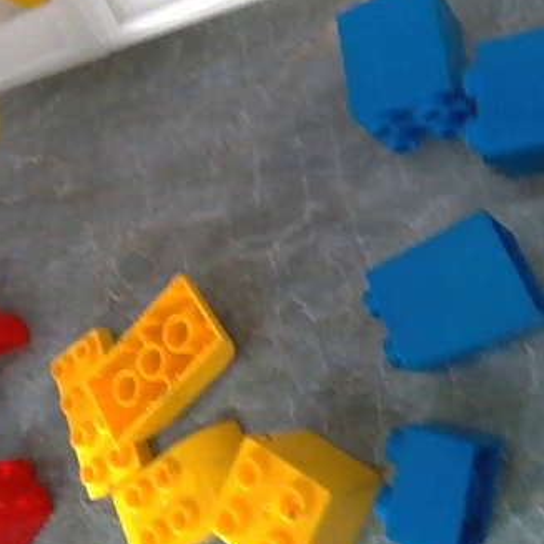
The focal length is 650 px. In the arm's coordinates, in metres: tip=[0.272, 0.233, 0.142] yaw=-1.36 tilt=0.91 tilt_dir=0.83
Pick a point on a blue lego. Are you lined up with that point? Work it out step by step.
Blue lego: pixel (441, 491)
Going straight down, the gripper lands at: (456, 451)
Error right in the image ≈ -0.004 m
Error up in the image ≈ -0.010 m
Image right, in the arm's axes = (cos(yaw), sin(yaw)) = (cos(-1.36), sin(-1.36)) = (0.209, -0.978)
Image up, in the arm's axes = (-sin(yaw), cos(yaw)) = (0.978, 0.209)
Move = error right × image right + error up × image up = -0.004 × (0.209, -0.978) + (-0.010) × (0.978, 0.209) = (-0.011, 0.002) m
Goal = tip + move = (0.272, 0.233) + (-0.011, 0.002) = (0.261, 0.235) m
Length of the move = √((-0.011)² + 0.002²) = 0.011 m
Lined up (within 0.02 m)? 0.011 < 0.02, so yes
